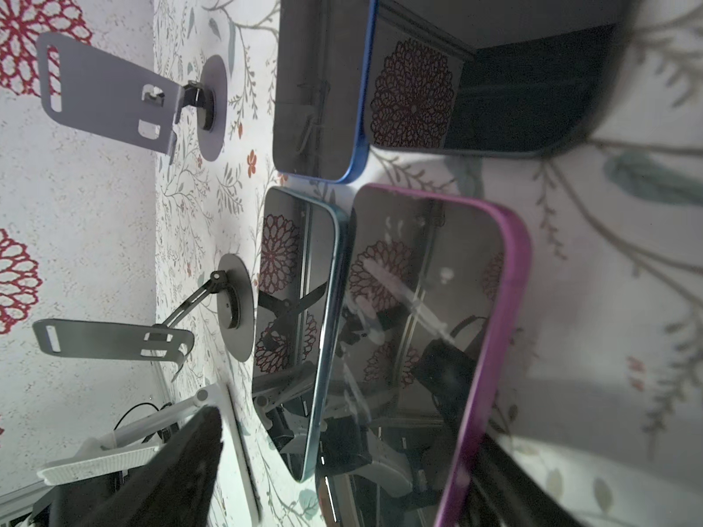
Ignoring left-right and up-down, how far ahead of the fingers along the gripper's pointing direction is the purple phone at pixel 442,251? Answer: 1.5 cm along the approach axis.
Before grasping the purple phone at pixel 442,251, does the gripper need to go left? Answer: No
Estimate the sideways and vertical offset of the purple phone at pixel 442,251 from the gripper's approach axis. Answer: Shift 3.3 cm to the right and 5.0 cm up.
